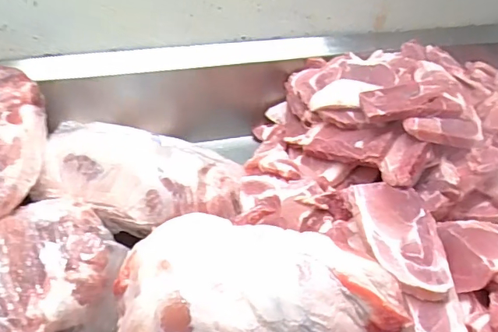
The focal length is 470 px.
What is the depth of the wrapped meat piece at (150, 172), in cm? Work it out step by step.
Edges: (44, 160), (239, 207)
True span: about 32.4 cm
Span in pixels = sqrt((239 - 44)^2 + (207 - 160)^2) = 201 px
Depth = focal length * true span / span in pixels = 470 * 32.4 / 201 = 75.8 cm
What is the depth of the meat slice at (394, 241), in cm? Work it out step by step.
Edges: (377, 182), (434, 301)
True span: about 18.8 cm
Span in pixels = sqrt((434 - 377)^2 + (301 - 182)^2) = 132 px
Depth = focal length * true span / span in pixels = 470 * 18.8 / 132 = 66.9 cm
